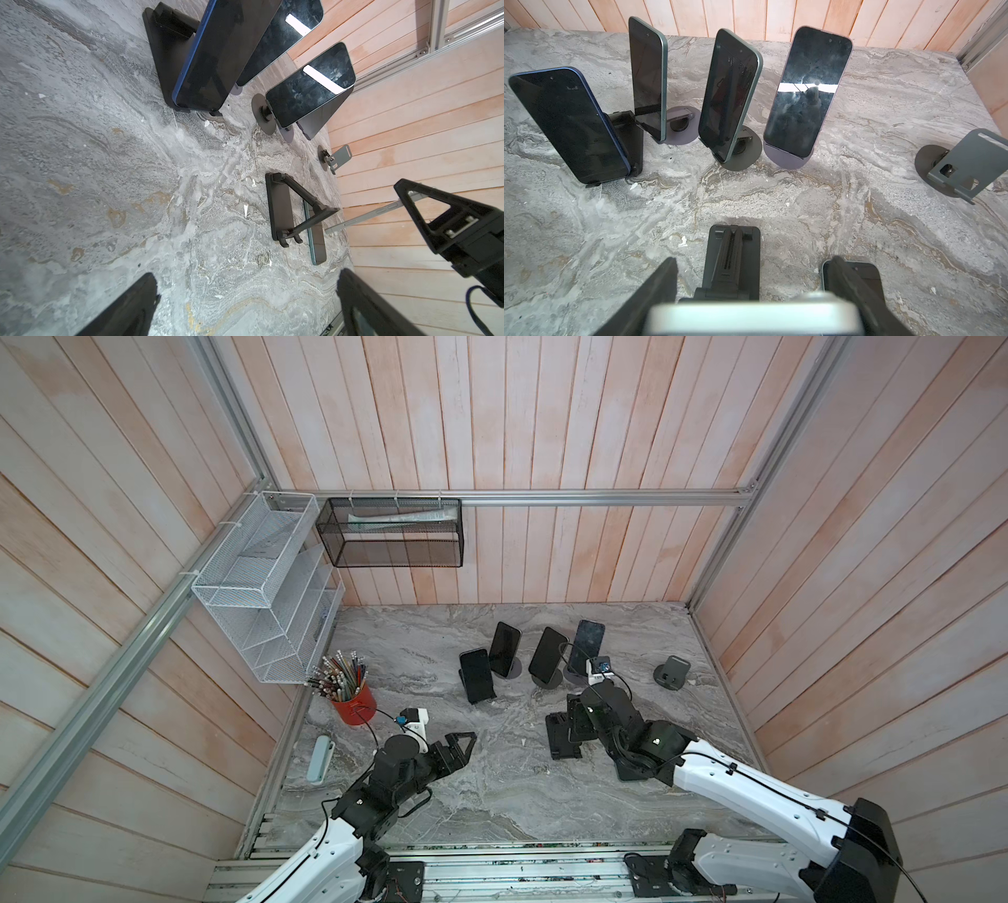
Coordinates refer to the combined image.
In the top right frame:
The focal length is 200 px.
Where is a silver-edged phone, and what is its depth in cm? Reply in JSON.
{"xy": [751, 314], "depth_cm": 5.9}
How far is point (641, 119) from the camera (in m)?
0.32
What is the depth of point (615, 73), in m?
0.44
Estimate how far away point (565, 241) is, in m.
0.28
